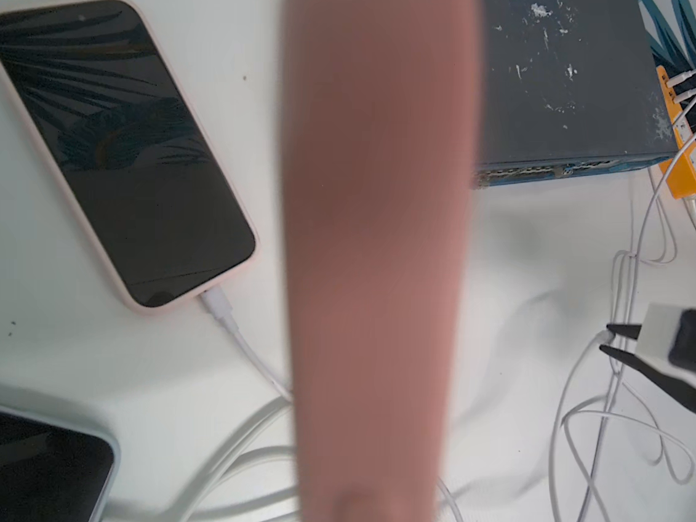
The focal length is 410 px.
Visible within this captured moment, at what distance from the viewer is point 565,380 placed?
1.206ft

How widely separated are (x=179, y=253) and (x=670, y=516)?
0.52 meters

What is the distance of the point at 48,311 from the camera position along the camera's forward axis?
189 millimetres

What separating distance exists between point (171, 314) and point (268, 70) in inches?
6.25

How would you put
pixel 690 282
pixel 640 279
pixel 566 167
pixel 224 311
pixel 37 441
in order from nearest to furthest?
pixel 37 441 < pixel 224 311 < pixel 566 167 < pixel 640 279 < pixel 690 282

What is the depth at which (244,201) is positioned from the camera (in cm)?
24.6

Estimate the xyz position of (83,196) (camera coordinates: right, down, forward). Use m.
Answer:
(-0.125, -0.028, 0.198)

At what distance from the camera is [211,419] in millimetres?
214

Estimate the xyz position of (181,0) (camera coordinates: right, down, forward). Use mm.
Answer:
(-100, -145, 252)

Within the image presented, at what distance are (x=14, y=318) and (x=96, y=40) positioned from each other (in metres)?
0.13

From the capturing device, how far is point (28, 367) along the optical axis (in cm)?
18.2

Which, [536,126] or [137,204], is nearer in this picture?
[137,204]

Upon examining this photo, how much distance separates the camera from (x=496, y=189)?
0.37 meters

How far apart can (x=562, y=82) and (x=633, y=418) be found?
31.4 centimetres

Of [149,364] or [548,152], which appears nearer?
[149,364]

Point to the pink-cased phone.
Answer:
[381, 224]

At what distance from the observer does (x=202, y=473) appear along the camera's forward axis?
207mm

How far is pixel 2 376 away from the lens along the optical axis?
17.7 cm
